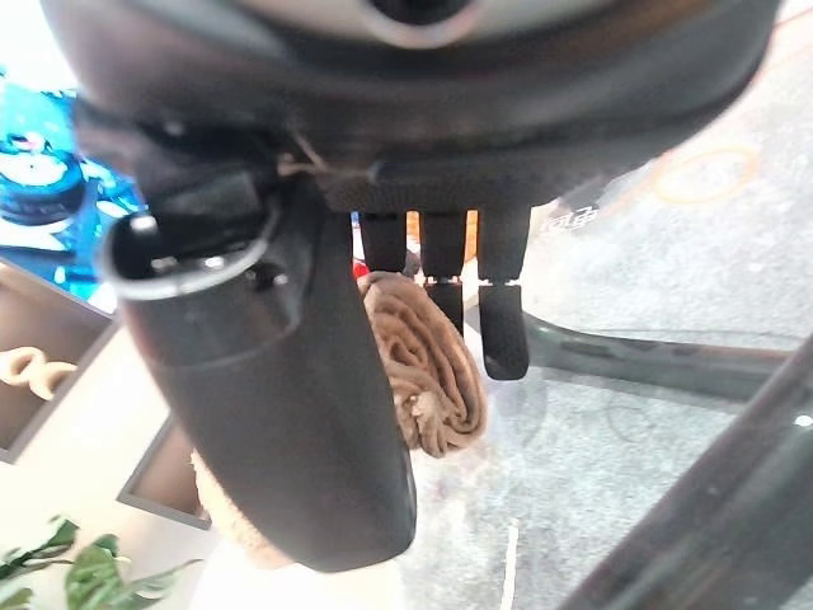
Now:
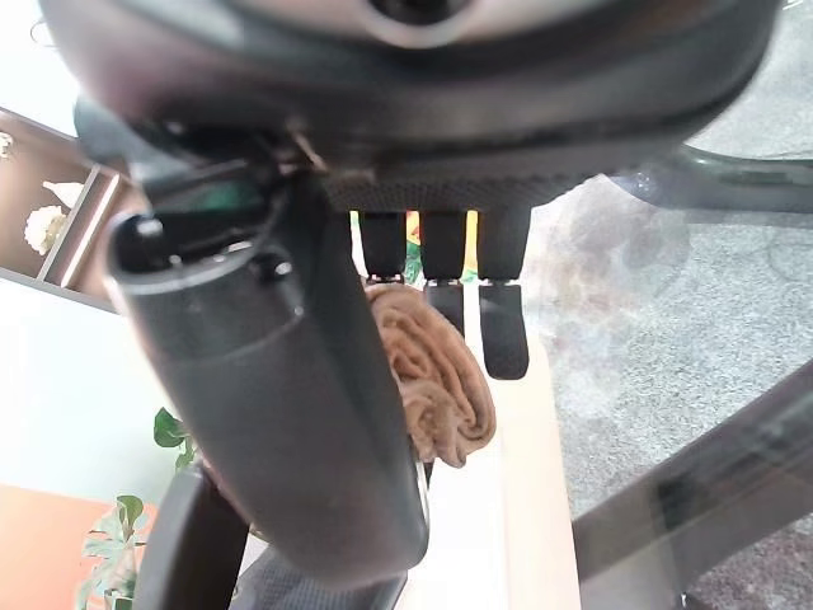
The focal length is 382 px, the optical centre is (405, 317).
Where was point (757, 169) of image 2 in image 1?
[588, 342]
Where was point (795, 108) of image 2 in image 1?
[616, 294]
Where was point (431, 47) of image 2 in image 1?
on the gripper
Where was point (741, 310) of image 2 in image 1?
[592, 467]
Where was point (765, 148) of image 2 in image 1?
[596, 323]
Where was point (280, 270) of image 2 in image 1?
moved
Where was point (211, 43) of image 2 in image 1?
on the gripper
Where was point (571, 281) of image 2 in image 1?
hidden
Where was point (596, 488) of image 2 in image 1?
out of view
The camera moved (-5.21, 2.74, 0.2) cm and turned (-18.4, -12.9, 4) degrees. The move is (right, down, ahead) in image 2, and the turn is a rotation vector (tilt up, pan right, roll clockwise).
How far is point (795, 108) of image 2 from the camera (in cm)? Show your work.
In image 1: (616, 294)
Lens distortion: too large to triangulate
Depth: about 55.7 cm
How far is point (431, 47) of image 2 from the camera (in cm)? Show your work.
In image 1: it moves with the camera, so can't triangulate
Depth: about 4.3 cm
